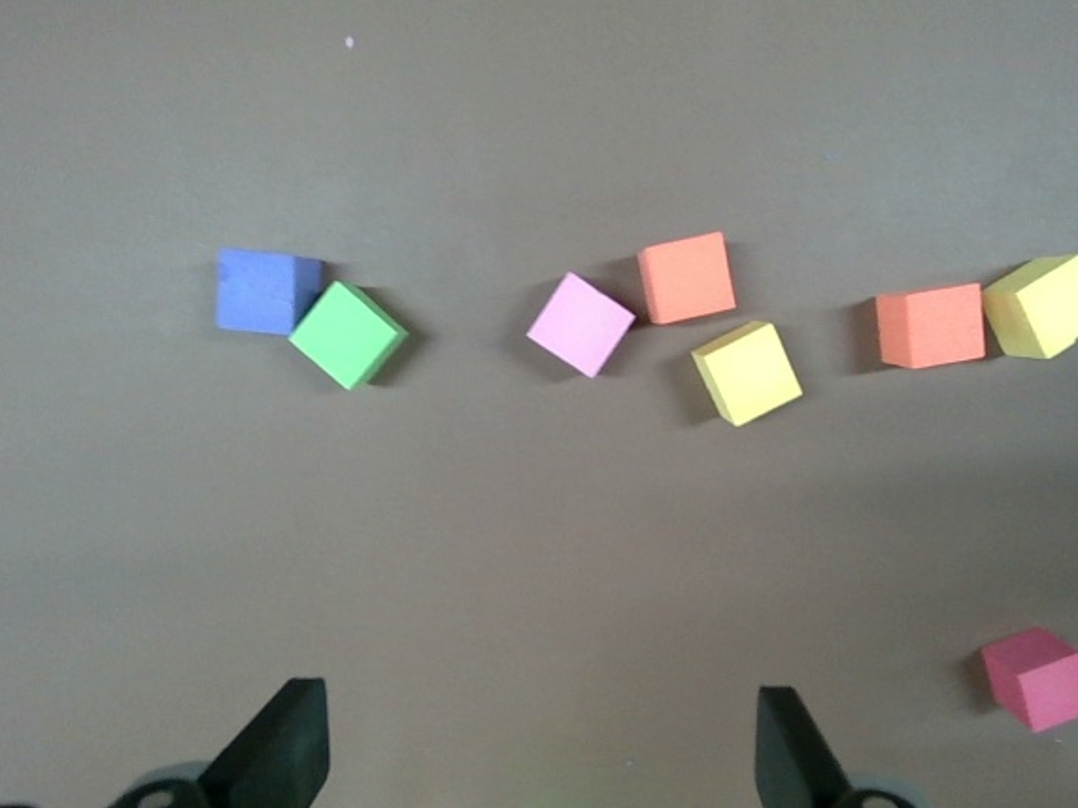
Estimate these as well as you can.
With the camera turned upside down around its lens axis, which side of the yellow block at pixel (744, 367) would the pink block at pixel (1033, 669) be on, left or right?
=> Left.
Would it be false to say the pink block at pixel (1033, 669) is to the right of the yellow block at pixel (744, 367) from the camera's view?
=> No.
